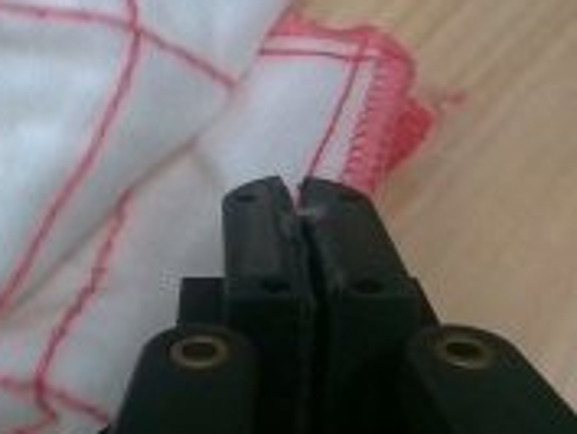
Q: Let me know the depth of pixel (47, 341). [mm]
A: 108 mm
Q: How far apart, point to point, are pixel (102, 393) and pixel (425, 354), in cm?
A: 5.3 cm
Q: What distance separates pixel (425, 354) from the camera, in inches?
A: 2.8 in
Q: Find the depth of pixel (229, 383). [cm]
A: 6.7 cm
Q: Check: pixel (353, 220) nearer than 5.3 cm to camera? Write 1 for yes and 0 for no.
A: 0
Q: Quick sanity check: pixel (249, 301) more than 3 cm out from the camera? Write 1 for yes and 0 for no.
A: 1
